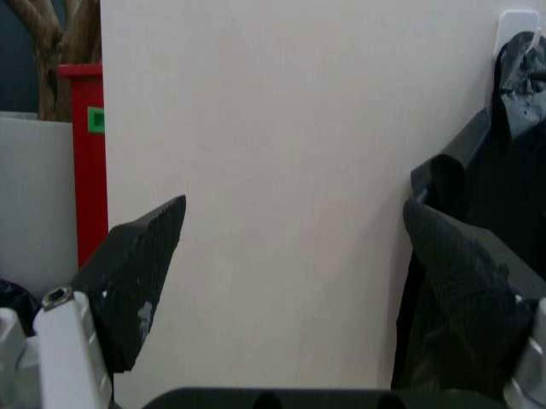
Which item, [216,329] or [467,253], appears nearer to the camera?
[467,253]

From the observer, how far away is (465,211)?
382 mm

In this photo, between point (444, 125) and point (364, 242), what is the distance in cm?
17.3

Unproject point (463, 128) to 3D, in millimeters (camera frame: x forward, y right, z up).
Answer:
(405, 283, 88)

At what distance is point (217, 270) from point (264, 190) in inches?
5.10

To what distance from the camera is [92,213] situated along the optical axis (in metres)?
0.614

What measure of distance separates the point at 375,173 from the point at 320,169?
84 mm

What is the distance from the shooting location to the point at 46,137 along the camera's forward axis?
63.9cm

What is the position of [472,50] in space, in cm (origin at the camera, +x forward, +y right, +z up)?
(39.0, 28.4, 16.7)

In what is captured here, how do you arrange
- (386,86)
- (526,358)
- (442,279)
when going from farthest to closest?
(386,86) > (442,279) > (526,358)

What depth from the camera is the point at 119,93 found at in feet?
1.418

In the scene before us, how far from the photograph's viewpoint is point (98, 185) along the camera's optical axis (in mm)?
605

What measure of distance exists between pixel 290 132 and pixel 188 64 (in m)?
0.173

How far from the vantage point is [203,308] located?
477 mm

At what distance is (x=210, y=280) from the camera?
18.43 inches

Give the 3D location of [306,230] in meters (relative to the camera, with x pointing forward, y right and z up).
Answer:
(0.444, 0.056, -0.028)

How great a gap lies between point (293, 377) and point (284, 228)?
0.200 meters

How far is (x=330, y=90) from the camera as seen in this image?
41.2cm

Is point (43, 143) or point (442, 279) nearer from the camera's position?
point (442, 279)

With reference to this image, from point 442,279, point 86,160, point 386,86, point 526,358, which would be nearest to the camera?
point 526,358

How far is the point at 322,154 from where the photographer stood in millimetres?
426

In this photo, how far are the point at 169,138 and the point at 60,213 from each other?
1.430 ft

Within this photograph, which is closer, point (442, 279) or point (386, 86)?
point (442, 279)
